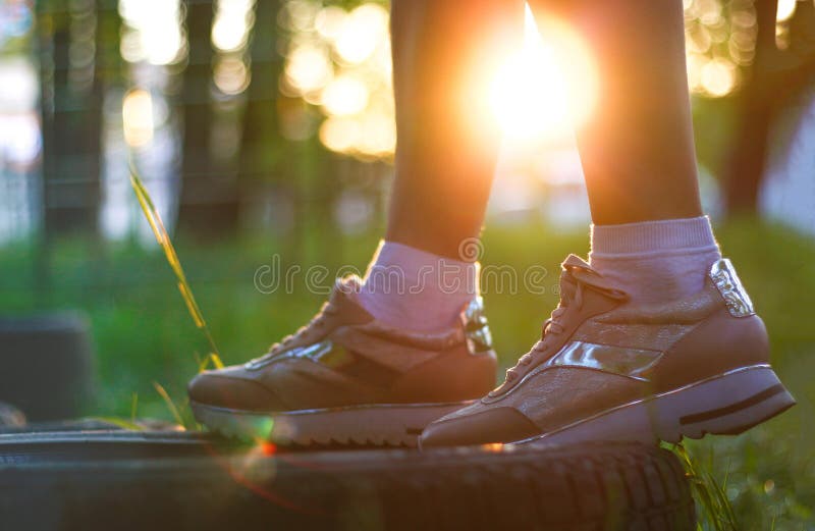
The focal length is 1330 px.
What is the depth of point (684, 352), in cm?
92.2
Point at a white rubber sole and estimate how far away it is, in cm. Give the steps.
Pixel: (685, 412)
Edge pixels: (518, 444), (786, 391)
Apparent size = √((786 − 518)² + (444 − 391)²) = 273 px
Actual size ≈ 18.8 cm
Distance from the camera = focal length × actual size ÷ apparent size = 1330 × 18.8 ÷ 273 = 91.6 cm
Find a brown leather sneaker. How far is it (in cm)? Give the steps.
Pixel: (631, 369)
Edge pixels: (423, 433), (765, 341)
Apparent size = √((765 − 423)² + (433 − 341)²) = 354 px
Actual size ≈ 24.6 cm
Distance from the camera = focal length × actual size ÷ apparent size = 1330 × 24.6 ÷ 354 = 92.4 cm
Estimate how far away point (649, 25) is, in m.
0.926
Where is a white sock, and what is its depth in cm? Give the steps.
Pixel: (656, 257)
Edge pixels: (589, 257), (720, 257)
Apparent size = 720 − 589 = 131 px
Actual size ≈ 9.3 cm
Distance from the camera = focal length × actual size ÷ apparent size = 1330 × 9.3 ÷ 131 = 94.4 cm
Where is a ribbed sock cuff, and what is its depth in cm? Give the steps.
Pixel: (653, 239)
Edge pixels: (592, 243), (712, 233)
Apparent size = √((712 − 592)² + (243 − 233)²) = 120 px
Actual size ≈ 8.5 cm
Distance from the camera = focal length × actual size ÷ apparent size = 1330 × 8.5 ÷ 120 = 94.2 cm
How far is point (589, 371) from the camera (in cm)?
92.7
